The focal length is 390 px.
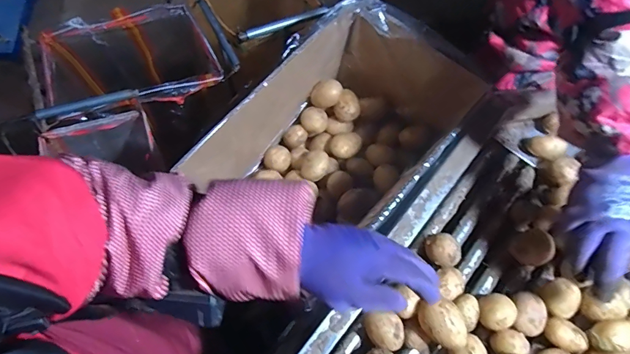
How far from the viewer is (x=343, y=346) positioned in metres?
0.48

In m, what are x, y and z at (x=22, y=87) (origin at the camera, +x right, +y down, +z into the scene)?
(-1.033, -0.315, 1.299)

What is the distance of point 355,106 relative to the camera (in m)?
0.73

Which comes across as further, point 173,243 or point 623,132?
point 623,132

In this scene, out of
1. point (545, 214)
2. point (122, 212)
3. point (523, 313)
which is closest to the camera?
point (122, 212)

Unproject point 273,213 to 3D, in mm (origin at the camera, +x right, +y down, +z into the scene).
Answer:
(-36, 31, 332)

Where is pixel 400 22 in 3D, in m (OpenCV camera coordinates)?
(0.125, -0.233, 0.616)

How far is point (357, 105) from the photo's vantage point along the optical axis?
28.93 inches

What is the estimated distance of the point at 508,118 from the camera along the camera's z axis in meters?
0.60

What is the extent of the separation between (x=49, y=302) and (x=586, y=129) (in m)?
0.50

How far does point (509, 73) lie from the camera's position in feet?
2.16

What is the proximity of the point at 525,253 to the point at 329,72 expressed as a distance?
43.5cm

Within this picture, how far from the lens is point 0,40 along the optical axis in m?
1.20

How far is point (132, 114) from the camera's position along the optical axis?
64.0cm

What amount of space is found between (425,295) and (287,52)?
0.39m

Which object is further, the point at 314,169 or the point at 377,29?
the point at 314,169

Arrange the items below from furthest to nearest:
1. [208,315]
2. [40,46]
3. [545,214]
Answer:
[40,46]
[545,214]
[208,315]

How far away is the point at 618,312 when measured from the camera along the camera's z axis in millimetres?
516

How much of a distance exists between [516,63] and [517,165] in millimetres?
159

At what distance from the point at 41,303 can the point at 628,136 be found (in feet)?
1.68

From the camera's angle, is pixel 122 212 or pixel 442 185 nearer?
pixel 122 212

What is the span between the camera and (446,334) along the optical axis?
0.44 m

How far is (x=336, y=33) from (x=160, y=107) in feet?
1.13
